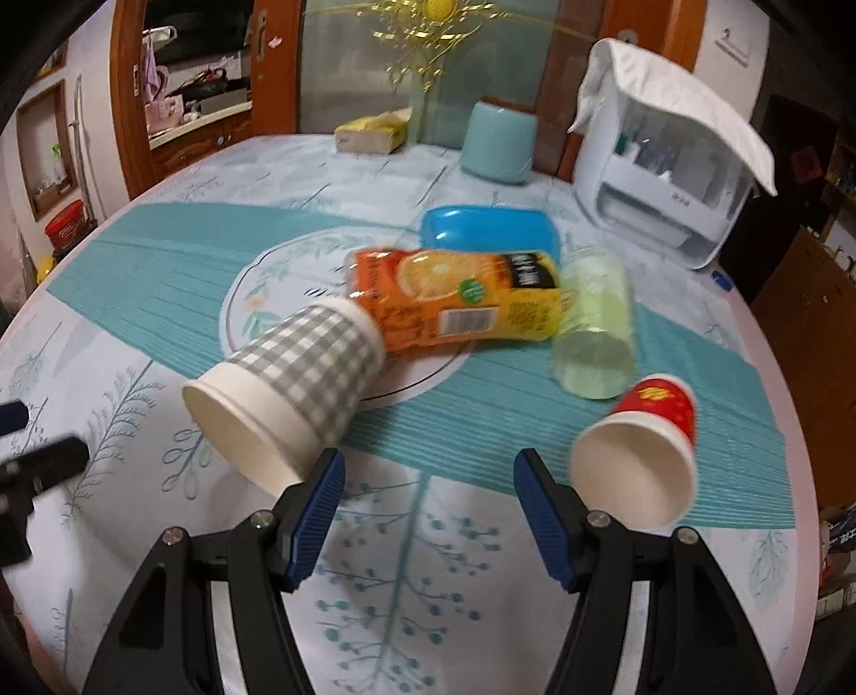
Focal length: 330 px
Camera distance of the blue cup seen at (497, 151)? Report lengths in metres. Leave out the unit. 0.393
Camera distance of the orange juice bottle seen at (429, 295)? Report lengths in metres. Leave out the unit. 0.166
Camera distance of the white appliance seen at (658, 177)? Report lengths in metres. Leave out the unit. 0.294
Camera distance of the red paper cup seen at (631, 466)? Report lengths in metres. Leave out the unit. 0.143
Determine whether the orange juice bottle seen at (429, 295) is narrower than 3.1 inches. Yes.
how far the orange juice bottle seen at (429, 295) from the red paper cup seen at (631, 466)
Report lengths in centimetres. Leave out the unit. 14.1
